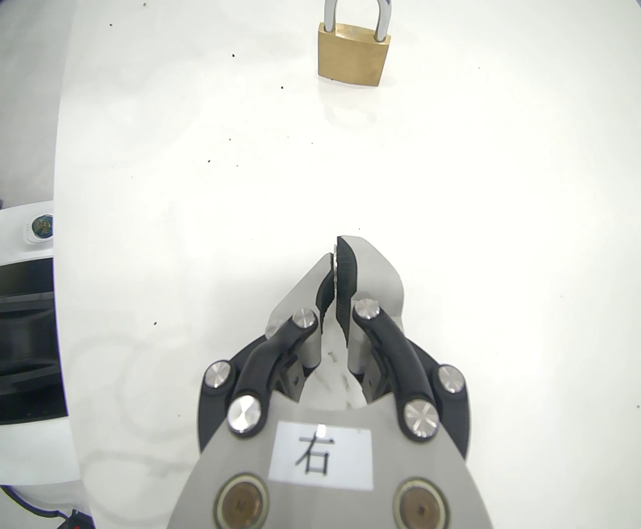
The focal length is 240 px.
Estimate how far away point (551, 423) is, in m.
0.129
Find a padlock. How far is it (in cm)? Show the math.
Pixel: (353, 55)
Edges: (317, 41), (389, 43)
Span in the image = sqrt((389 - 317)**2 + (43 - 41)**2) = 72 px
Actual span ~ 4.4 cm
Distance from the camera = focal length * actual span / span in the image = 240 * 4.4 / 72 = 14.7 cm
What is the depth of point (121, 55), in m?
0.164
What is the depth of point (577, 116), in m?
0.163
